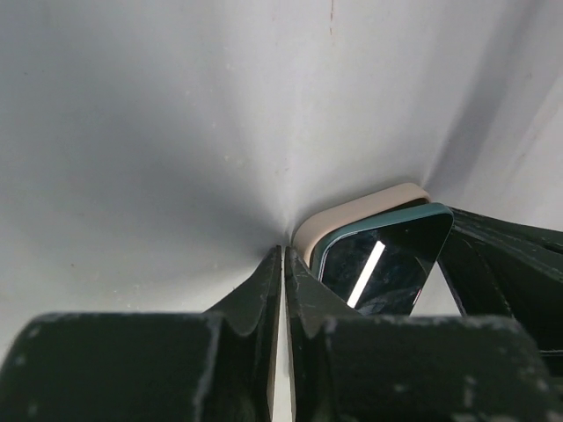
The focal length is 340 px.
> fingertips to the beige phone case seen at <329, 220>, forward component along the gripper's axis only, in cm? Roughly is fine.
1 cm.
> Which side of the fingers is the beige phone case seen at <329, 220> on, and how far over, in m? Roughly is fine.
Right by 0.02 m.
